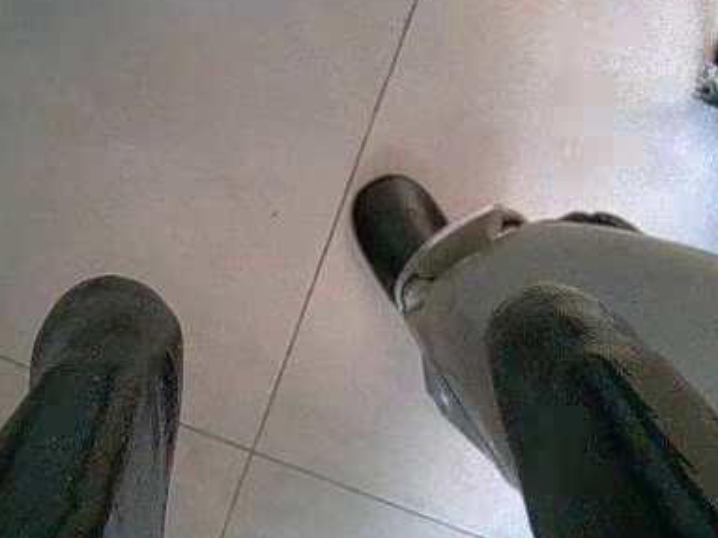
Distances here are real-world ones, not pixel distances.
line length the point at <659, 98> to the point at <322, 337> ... 12.3 inches
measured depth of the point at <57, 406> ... 2.6 inches
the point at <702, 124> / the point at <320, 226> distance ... 11.5 inches
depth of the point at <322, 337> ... 24.7 inches
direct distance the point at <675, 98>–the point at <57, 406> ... 23.3 inches
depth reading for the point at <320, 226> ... 23.8 inches
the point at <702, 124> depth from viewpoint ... 23.1 inches
